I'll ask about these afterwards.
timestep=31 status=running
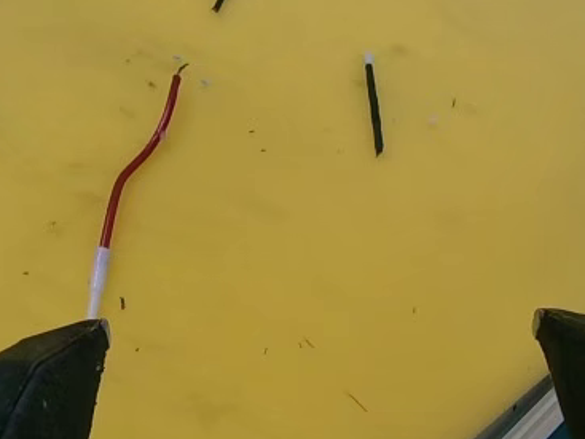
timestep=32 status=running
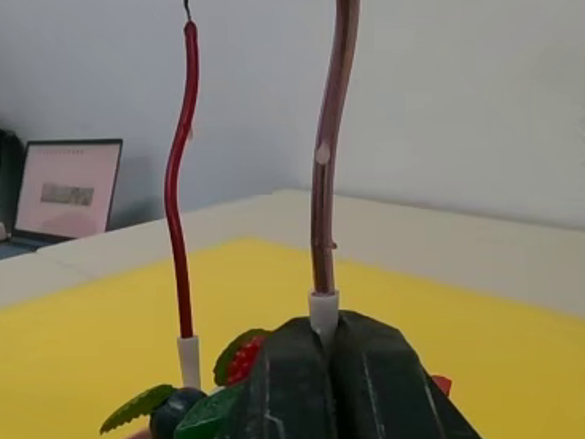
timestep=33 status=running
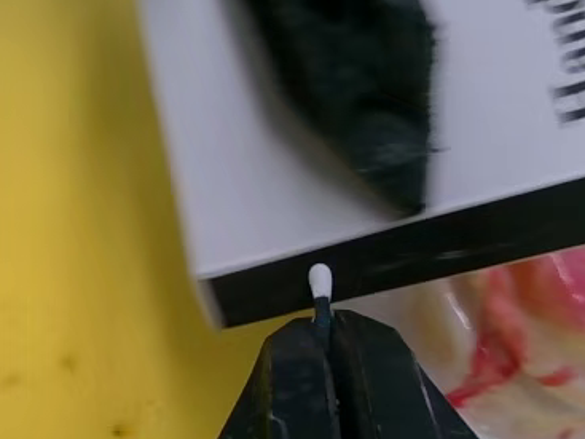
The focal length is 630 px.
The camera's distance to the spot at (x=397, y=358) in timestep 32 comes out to 3.1 inches.
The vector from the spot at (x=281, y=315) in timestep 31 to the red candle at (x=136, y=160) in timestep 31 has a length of 3.1 inches.
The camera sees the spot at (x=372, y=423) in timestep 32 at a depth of 2.6 inches.
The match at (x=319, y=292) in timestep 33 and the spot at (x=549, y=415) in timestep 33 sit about 3.8 inches from each other.
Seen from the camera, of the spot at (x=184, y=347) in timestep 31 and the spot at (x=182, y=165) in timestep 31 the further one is the spot at (x=182, y=165) in timestep 31.
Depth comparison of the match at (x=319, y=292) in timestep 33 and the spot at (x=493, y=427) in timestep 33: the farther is the spot at (x=493, y=427) in timestep 33.
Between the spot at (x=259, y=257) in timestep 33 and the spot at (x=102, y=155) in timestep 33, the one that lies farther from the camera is the spot at (x=102, y=155) in timestep 33.
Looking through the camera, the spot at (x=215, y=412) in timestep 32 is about 4.4 inches away.
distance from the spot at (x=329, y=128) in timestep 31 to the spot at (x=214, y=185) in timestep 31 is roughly 2.5 inches
